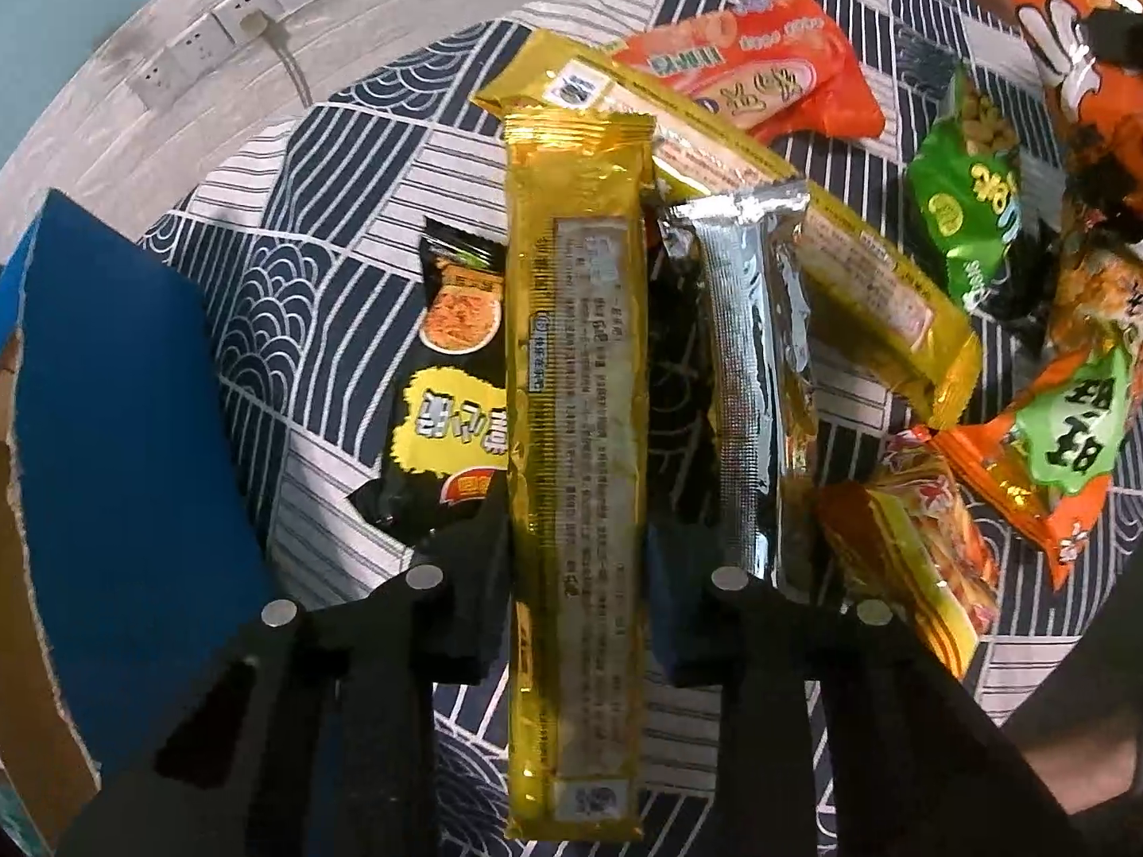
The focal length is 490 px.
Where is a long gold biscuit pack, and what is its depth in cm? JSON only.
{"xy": [575, 427], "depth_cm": 10.1}
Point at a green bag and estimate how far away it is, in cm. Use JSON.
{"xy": [965, 205], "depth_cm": 14.3}
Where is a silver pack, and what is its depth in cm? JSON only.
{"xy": [749, 371], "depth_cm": 12.6}
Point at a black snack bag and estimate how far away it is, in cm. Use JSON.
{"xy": [448, 397], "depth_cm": 12.9}
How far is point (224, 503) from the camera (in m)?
0.151
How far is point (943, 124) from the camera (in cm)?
17.0
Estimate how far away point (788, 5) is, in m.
0.177
